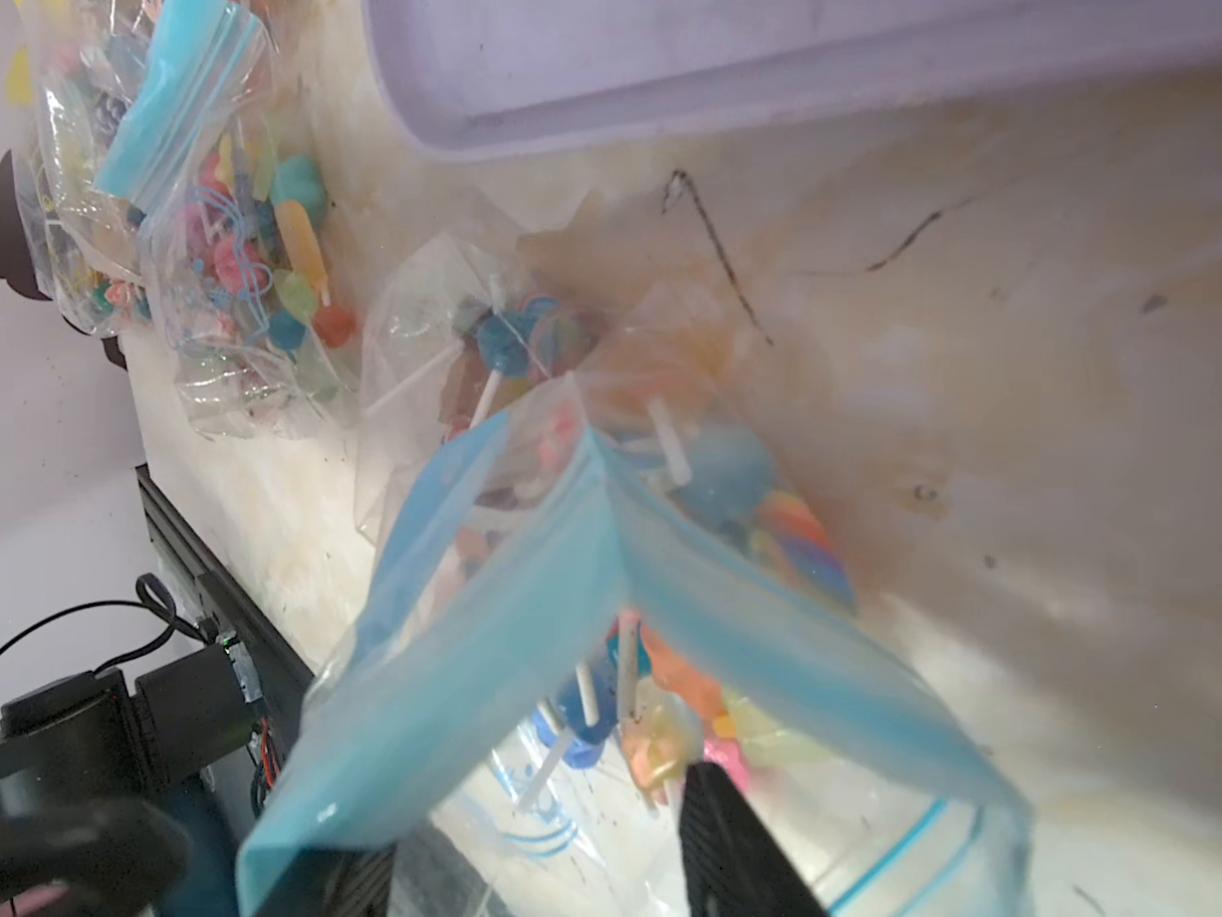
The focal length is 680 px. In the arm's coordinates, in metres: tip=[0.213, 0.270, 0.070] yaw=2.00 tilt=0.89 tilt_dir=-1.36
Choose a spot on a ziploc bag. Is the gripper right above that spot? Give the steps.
Ziploc bag: pixel (602, 617)
Where the gripper would land: (781, 646)
Gap right in the image ~ 0.009 m, ignoring height (the point only appears left of the landing spot because of the viewpoint)
Gap up in the image ~ 0.033 m
Image right, in the arm's axes = (cos(yaw), sin(yaw)) = (cos(2.00), sin(2.00)) = (-0.416, 0.909)
Image up, in the arm's axes = (-sin(yaw), cos(yaw)) = (-0.909, -0.416)
Move = gap right * image right + gap up * image up = 0.009 * (-0.416, 0.909) + 0.033 * (-0.909, -0.416) = (-0.034, -0.006) m
Goal = tip + move = (0.213, 0.270) + (-0.034, -0.006) = (0.179, 0.264) m
Distance to move = sqrt((-0.034)**2 + (-0.006)**2) = 0.035 m
Lined up (within 0.02 m)? 0.035 >= 0.02, so no
